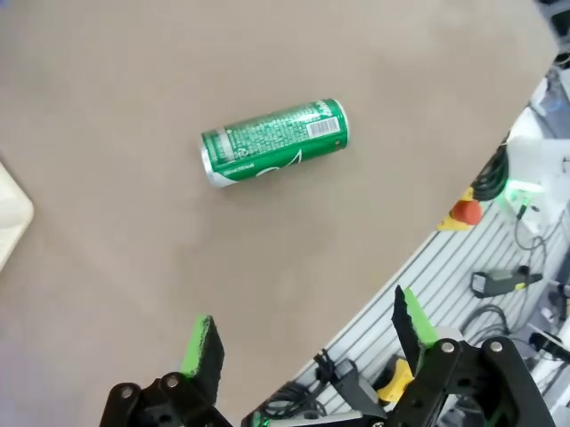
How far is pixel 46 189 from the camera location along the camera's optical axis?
0.275 m

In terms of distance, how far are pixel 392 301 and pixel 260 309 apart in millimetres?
293

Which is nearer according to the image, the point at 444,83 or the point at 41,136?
the point at 41,136

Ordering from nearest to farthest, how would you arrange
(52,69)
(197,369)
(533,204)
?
(197,369)
(52,69)
(533,204)

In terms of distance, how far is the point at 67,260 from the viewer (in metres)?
0.289

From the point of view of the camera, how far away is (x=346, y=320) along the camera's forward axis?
1.200 ft

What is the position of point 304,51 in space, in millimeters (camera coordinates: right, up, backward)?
(19, 180, -314)

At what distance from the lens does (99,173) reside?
0.942ft

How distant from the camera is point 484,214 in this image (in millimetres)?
549

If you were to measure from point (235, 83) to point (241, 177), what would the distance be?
0.105m

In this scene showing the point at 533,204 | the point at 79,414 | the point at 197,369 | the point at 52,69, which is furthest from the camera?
the point at 533,204

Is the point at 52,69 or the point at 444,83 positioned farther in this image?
the point at 444,83

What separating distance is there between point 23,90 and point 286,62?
0.984 feet

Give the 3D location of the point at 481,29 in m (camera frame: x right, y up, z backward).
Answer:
(0.291, 0.282, -0.359)

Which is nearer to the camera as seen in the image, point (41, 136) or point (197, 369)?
point (197, 369)

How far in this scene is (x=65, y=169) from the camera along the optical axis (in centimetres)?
27.8

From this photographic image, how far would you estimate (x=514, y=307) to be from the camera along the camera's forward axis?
0.608 m

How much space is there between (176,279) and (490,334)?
0.674m

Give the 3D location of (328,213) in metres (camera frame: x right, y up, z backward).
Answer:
(0.045, 0.005, -0.343)

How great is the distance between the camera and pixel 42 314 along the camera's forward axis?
28.7cm

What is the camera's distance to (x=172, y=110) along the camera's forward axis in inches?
11.64

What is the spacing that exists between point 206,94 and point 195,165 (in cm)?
7.2

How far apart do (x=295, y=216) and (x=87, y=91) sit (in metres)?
0.260
